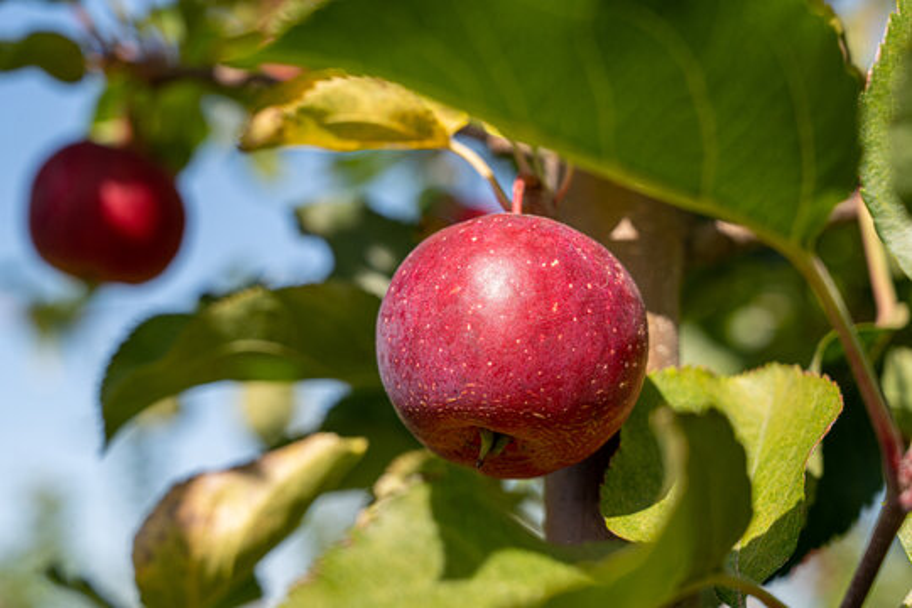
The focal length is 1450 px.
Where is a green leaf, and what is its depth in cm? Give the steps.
Pixel: (244, 347)
Endpoints: (105, 377), (375, 316)
Span in pixels = √((375 - 105)² + (377 - 316)²) = 277 px
True span ≈ 9.0 cm
Distance = focal length × true span / span in pixels = 1450 × 9.0 / 277 = 47.1 cm
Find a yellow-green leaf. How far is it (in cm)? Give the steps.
Pixel: (765, 439)
Endpoints: (602, 500), (841, 407)
Span in pixels = √((841 - 602)² + (500 - 407)²) = 256 px
True span ≈ 6.3 cm
Distance = focal length × true span / span in pixels = 1450 × 6.3 / 256 = 35.7 cm
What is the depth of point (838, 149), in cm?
31.6
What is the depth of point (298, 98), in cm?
40.2
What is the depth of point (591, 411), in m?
0.34
